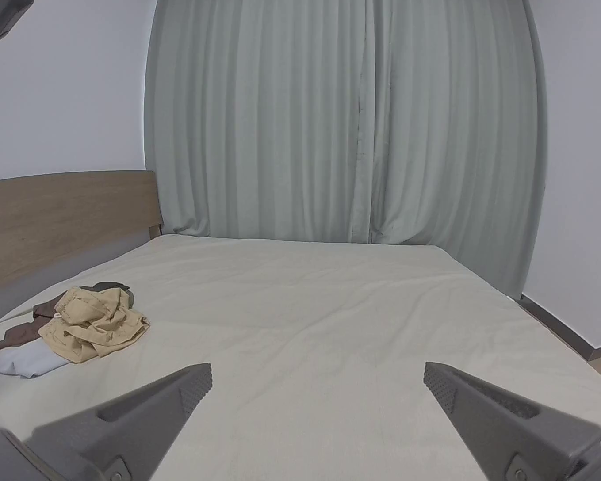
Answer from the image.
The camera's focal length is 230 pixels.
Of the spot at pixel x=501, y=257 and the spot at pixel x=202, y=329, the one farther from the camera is the spot at pixel x=501, y=257.
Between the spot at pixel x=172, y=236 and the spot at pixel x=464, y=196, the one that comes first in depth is the spot at pixel x=464, y=196.
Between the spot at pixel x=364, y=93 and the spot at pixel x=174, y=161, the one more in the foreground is the spot at pixel x=364, y=93.
